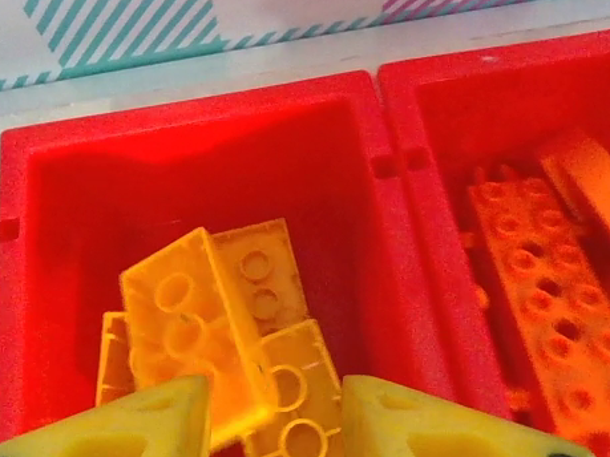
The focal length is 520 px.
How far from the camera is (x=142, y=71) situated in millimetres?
276

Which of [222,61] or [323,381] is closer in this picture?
[323,381]

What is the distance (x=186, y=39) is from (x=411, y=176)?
0.172 metres

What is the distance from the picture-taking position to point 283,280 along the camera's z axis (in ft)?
0.650

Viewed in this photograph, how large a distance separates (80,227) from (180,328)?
54 mm

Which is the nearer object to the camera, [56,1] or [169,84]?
[56,1]

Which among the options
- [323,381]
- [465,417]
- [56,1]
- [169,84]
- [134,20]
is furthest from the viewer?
[169,84]

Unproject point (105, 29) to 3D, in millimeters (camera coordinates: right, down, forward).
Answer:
(-100, -99, 251)

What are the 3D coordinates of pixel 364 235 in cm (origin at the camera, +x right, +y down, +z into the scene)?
(2.0, 0.2, 17.9)

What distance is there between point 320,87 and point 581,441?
0.131 metres

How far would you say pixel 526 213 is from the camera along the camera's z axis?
0.201m

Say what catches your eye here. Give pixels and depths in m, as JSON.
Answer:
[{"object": "orange bricks", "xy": [544, 286], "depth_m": 0.188}, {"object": "yellow bricks", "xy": [205, 312], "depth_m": 0.157}]

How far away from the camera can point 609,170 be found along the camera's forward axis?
17.8 cm

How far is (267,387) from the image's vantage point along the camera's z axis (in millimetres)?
150

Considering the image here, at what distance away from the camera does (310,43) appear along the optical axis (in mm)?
284

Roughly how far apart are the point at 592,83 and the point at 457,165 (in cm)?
5.3

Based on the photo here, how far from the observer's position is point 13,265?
14.4cm

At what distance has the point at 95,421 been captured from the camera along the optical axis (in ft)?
0.234
